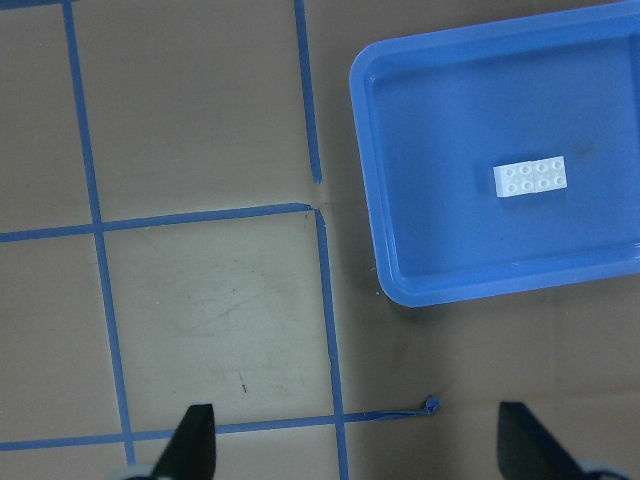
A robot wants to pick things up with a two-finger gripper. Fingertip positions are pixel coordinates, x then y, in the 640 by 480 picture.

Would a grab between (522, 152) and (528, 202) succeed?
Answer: Yes

